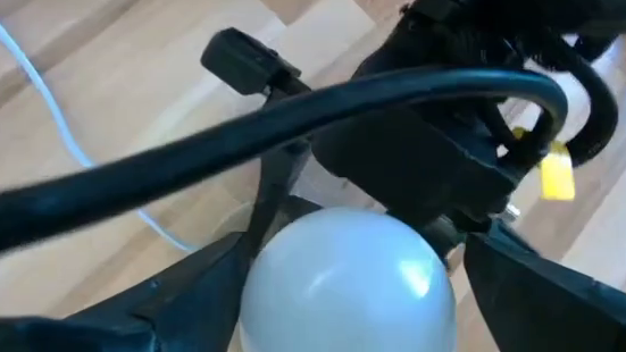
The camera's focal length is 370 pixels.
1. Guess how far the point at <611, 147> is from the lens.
roughly 32.0 centimetres
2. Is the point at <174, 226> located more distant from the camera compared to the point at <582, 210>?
no
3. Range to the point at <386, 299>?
roughly 8.3 centimetres
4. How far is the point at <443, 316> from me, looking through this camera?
roughly 8.7 centimetres
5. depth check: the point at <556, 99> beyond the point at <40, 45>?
no
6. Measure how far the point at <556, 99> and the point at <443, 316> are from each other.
roughly 6.4 centimetres
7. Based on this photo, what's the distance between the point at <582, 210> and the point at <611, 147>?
roughly 6.9 centimetres
